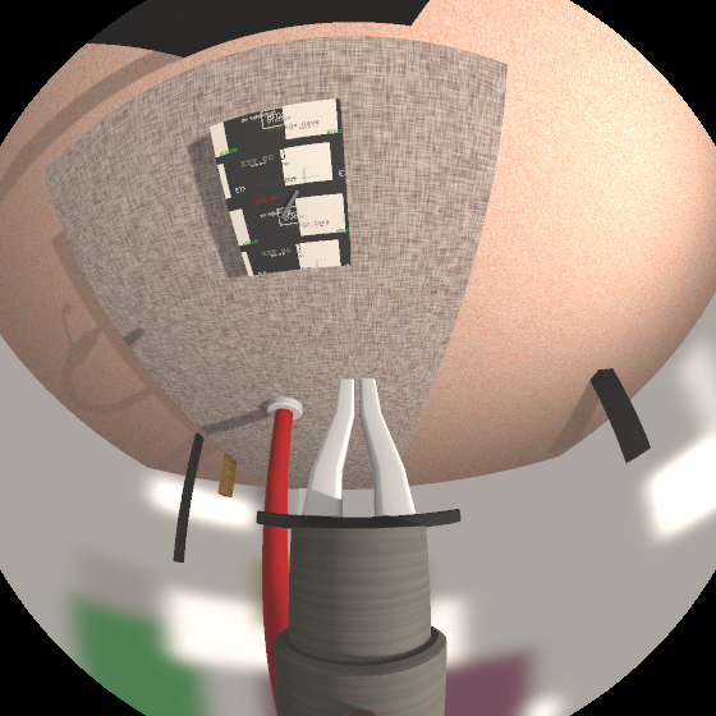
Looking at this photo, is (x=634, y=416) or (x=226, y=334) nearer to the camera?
(x=226, y=334)

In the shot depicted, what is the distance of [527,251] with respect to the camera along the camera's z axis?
0.935 metres

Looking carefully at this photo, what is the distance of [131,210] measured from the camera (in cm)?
23.2

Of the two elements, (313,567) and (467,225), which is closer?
(313,567)

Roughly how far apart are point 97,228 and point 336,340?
49.1cm

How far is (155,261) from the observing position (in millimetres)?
305

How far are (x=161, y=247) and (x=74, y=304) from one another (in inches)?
68.22

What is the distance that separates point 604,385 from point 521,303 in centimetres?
158.9

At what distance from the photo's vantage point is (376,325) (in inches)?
17.26

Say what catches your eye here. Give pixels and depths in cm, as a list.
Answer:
- book (271, 178): 22.2 cm

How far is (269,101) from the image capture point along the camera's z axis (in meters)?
0.171

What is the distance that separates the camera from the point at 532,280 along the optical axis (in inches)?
41.51

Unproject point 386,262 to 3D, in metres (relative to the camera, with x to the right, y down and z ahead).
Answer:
(0.041, -0.135, 0.348)

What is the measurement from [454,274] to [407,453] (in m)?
2.658

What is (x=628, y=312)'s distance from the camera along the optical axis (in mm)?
1167

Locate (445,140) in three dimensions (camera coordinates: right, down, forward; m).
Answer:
(0.102, -0.253, 0.213)

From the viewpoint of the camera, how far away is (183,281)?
34.3 centimetres

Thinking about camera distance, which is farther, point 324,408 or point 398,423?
point 398,423
